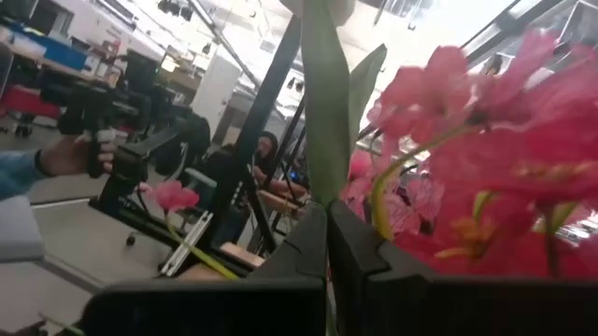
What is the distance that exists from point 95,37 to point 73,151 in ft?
15.417

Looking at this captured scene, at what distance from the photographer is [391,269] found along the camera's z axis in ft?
0.197

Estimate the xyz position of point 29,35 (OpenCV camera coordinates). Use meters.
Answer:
(-2.266, -1.097, 2.520)

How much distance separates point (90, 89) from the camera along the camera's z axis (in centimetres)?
49.0

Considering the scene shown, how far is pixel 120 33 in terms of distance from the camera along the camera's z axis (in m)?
4.227

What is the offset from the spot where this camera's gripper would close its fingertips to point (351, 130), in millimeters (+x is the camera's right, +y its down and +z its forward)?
(10, -32, 5)

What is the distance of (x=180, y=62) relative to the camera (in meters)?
4.284

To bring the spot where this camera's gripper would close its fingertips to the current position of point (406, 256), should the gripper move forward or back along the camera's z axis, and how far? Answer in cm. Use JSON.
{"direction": "back", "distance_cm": 4.3}

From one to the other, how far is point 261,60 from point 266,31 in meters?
0.404

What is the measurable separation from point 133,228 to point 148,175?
127 mm

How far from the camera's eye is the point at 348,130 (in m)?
0.114

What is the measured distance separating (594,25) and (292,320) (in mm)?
3222

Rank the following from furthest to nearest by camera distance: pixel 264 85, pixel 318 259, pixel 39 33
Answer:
pixel 39 33 > pixel 264 85 > pixel 318 259

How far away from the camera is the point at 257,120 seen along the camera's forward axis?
25.62 inches

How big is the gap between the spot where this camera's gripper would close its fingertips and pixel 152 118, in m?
0.547

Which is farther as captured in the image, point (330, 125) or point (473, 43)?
point (473, 43)

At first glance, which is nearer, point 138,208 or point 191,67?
point 138,208

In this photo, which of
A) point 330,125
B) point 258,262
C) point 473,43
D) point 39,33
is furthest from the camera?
point 39,33

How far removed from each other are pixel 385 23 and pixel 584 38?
1.456m

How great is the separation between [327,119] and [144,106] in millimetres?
503

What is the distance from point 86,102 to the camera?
1.603 feet

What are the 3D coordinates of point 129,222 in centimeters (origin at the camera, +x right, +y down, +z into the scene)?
(-37.9, 12.8, 67.3)

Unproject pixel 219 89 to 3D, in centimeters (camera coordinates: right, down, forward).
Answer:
(-111.8, -109.3, 428.2)

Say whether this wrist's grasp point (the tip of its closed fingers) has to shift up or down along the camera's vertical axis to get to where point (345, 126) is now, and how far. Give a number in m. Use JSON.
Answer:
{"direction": "up", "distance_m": 0.033}

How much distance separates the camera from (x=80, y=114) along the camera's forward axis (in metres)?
0.489

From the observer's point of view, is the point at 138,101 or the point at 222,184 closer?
the point at 138,101

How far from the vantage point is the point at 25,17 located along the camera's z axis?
359.5cm
